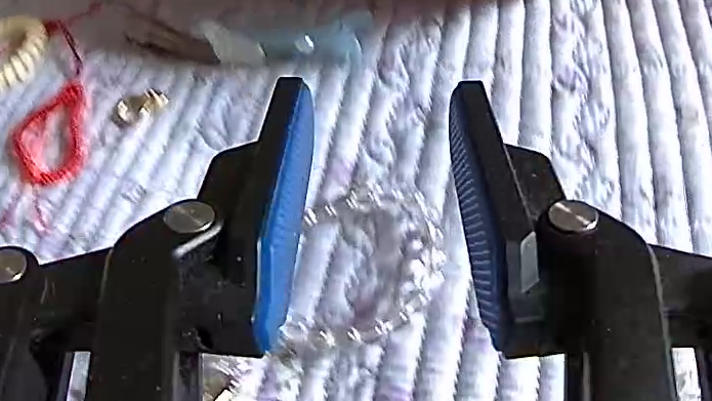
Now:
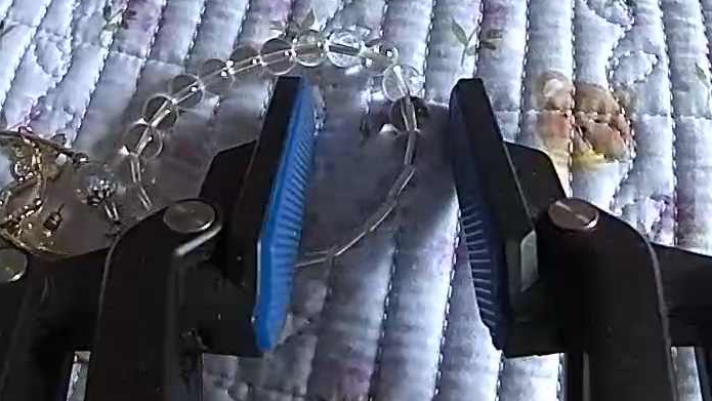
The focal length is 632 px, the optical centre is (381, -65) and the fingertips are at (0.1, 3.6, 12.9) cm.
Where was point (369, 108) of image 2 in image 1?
[405, 235]
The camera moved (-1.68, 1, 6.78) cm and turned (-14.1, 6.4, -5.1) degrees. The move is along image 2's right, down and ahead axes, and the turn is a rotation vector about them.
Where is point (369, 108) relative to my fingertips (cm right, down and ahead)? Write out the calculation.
Same point in image 1: (405, 235)
Lens distortion: significant, but it mostly cancels in the depth
Corrected for the turn = (405, 235) rotated by (14.1, -6.4, 5.1) degrees = (317, 60)
Parallax in x = 317 - 369 = -52 px
Pixels from centre = 317 - 381 = -64 px
Depth = (focal length * move right - pixels from centre * move ahead) / parallax = (632 * (-1.68) - (-64) * 6.78) / (-52) = (-1061.76 - (-433.92)) / (-52) = -627.84 / (-52) = 12.1 cm
Right of the camera = (x - centre x) * depth / focal length = (369 - 381) * 12.1 / 632 = -0.2 cm
Down from the camera = (y - centre y) * depth / focal length = (108 - (-65)) * 12.1 / 632 = 3.3 cm
Offset = (right, down, depth) - fingertips = (-0.2, 3.3, 12.1) - (0.1, 3.6, 12.9) = (-0.3, -0.3, -0.8) cm
Is that point where the fingertips would close? yes
